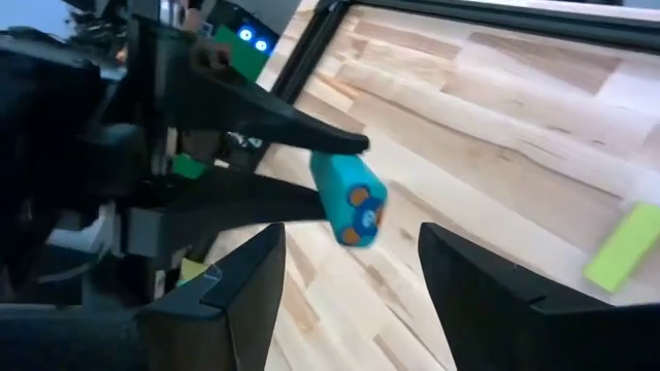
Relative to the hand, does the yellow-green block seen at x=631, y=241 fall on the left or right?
right
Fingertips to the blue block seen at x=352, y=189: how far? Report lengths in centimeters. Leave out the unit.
1.7
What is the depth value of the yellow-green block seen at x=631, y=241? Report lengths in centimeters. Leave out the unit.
26.7
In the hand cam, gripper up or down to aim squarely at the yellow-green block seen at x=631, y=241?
down
